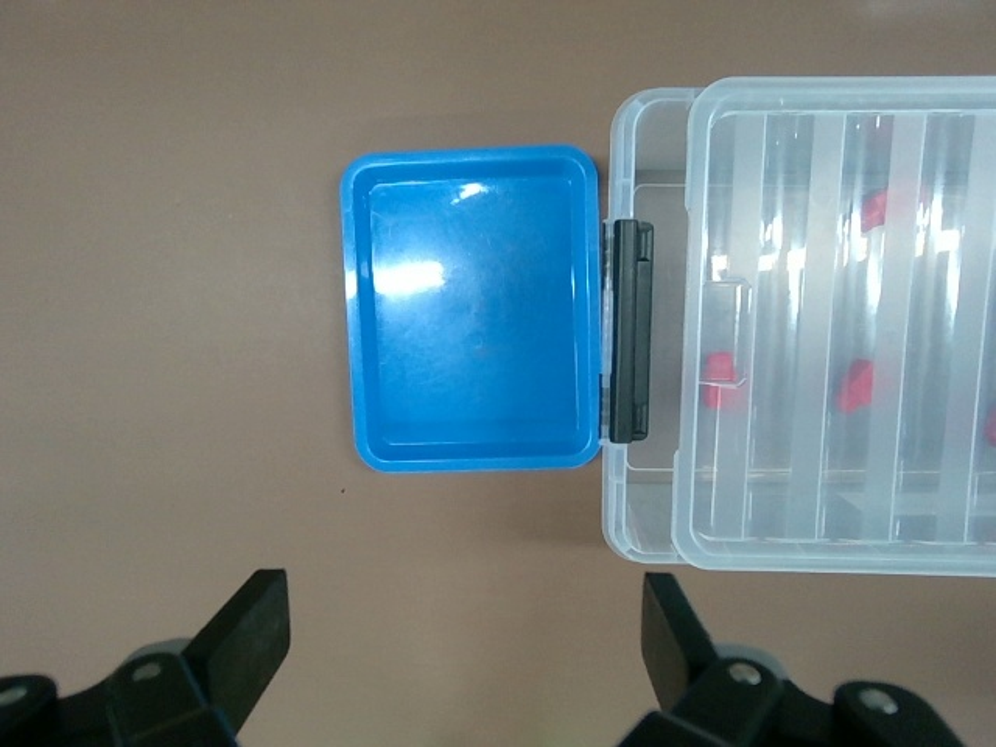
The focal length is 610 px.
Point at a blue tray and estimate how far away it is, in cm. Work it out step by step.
Pixel: (467, 312)
Edge pixels: (467, 149), (480, 469)
Size in the image = √((480 − 467)² + (469 − 149)²) = 320 px
Physical size ≈ 33.1 cm
Depth = focal length × physical size / size in the image = 610 × 33.1 / 320 = 63.1 cm
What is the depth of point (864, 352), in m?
0.46
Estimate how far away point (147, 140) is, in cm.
63.7
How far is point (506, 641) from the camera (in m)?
0.69
